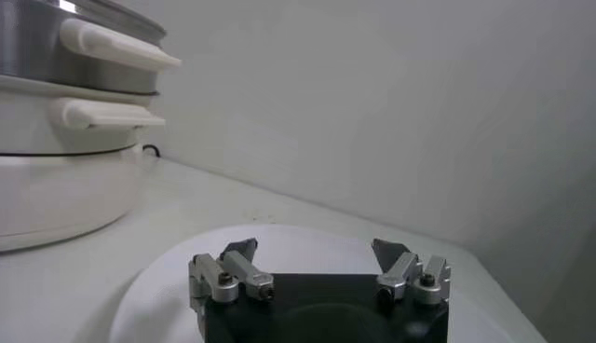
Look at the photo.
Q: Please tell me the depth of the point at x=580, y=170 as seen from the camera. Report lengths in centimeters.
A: 49.6
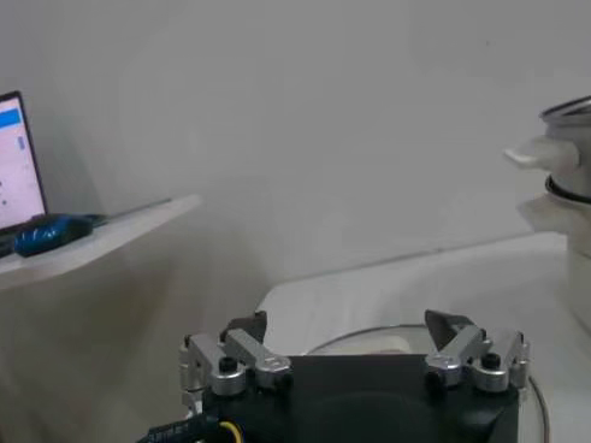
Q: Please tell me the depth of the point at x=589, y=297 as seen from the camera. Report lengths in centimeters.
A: 33.6
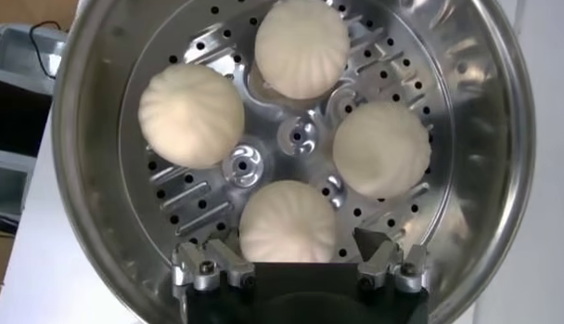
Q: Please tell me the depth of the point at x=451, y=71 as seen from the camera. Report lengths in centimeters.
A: 23.8
